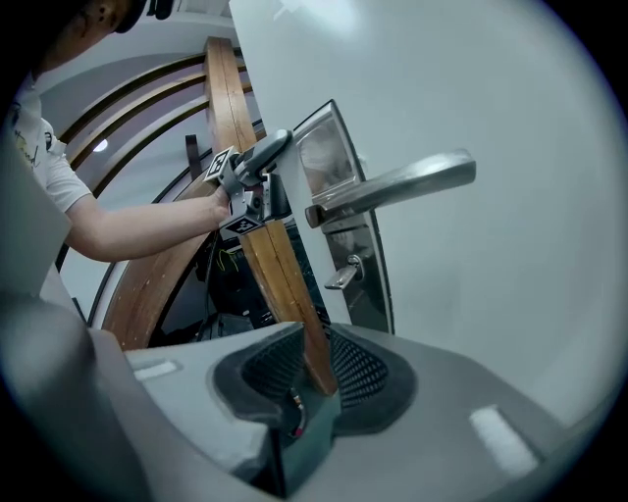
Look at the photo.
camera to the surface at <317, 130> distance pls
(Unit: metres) Approx. 0.146 m.
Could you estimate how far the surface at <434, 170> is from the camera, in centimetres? Approx. 6.0 cm.
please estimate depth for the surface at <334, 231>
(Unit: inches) Approx. 7.3 in.
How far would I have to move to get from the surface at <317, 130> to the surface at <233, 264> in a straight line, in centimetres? Approx. 99.1 cm.
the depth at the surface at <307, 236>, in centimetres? Approx. 22.8 cm.
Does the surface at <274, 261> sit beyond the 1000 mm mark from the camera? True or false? False.
